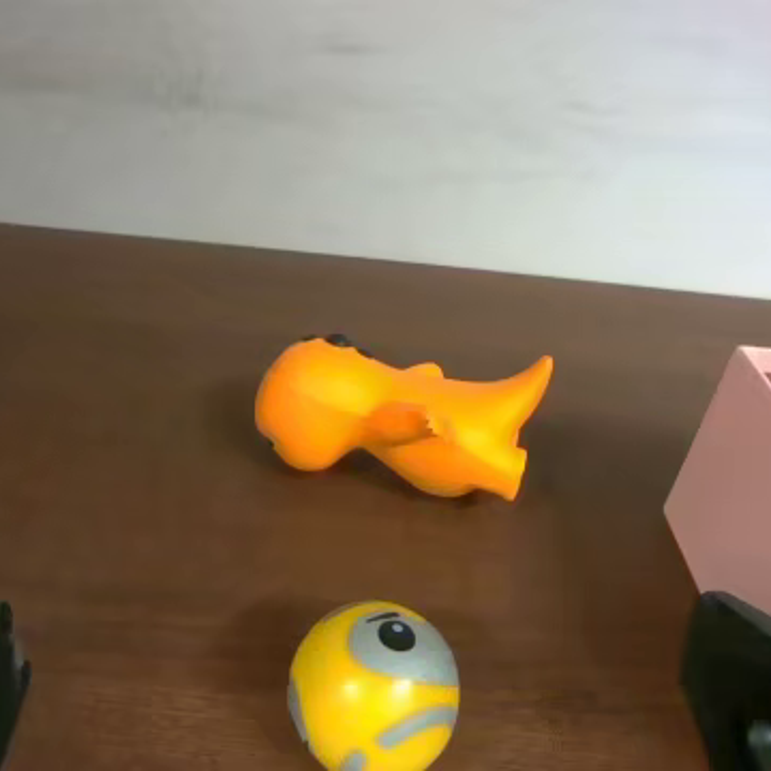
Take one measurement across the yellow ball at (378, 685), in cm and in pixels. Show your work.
Real span ≈ 5.6 cm
Edges: (290, 685), (459, 685)
Span in the image = 459 - 290 = 169 px
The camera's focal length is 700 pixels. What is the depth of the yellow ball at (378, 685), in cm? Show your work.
Depth = focal length * real span / span in the image = 700 * 5.6 / 169 = 23.2 cm
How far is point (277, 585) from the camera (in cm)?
30.5
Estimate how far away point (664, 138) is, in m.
0.557
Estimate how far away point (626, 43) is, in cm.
52.2
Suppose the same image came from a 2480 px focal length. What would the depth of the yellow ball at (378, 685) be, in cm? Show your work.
Depth = focal length * real span / span in the image = 2480 * 5.6 / 169 = 82.2 cm
